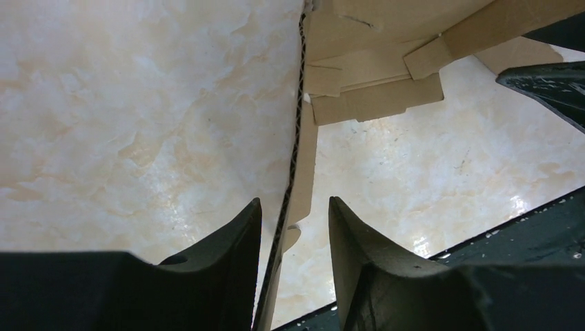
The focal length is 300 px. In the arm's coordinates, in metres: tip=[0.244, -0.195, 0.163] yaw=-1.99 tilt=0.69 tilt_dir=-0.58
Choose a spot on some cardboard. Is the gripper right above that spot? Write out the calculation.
Cardboard: pixel (521, 52)
Where the gripper would land: (277, 156)
Offset right in the image: about 0.228 m
Offset up in the image: about 0.102 m
Image right, in the arm's axes = (cos(yaw), sin(yaw)) = (cos(-1.99), sin(-1.99)) = (-0.407, -0.913)
Image up, in the arm's axes = (-sin(yaw), cos(yaw)) = (0.913, -0.407)
Move = offset right * image right + offset up * image up = 0.228 * (-0.407, -0.913) + 0.102 * (0.913, -0.407) = (0.000, -0.250) m
New position = tip + move = (0.244, -0.195) + (0.000, -0.250) = (0.244, -0.445) m
Length of the move = sqrt(0.000^2 + (-0.250)^2) = 0.250 m
Lined up (within 0.02 m)? 0.250 >= 0.02, so no
